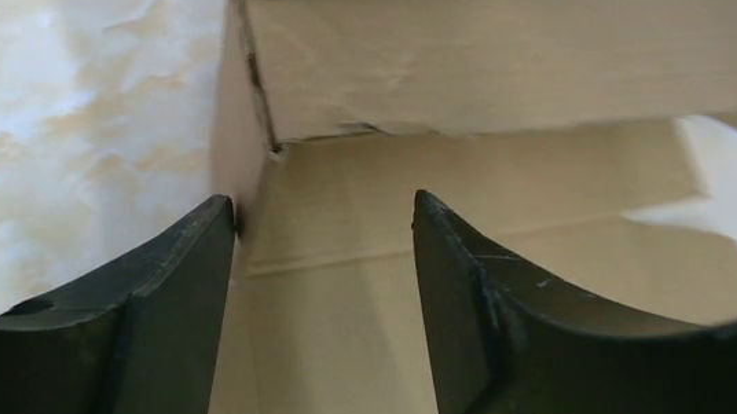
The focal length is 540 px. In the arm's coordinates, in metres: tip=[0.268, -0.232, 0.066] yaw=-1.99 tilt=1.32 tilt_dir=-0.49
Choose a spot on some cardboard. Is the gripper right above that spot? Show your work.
Cardboard: at (517, 95)
Where the gripper would land: (286, 251)
Offset right in the image ≈ 0.041 m
Offset up in the image ≈ 0.019 m
Image right, in the arm's axes = (cos(yaw), sin(yaw)) = (cos(-1.99), sin(-1.99)) = (-0.407, -0.913)
Image up, in the arm's axes = (-sin(yaw), cos(yaw)) = (0.913, -0.407)
Move = offset right × image right + offset up × image up = 0.041 × (-0.407, -0.913) + 0.019 × (0.913, -0.407) = (0.001, -0.045) m
Target = tip + move = (0.268, -0.232) + (0.001, -0.045) = (0.269, -0.277) m
Length of the move = √(0.001² + (-0.045)²) = 0.045 m
Lined up (within 0.02 m)? 0.045 ≥ 0.02, so no
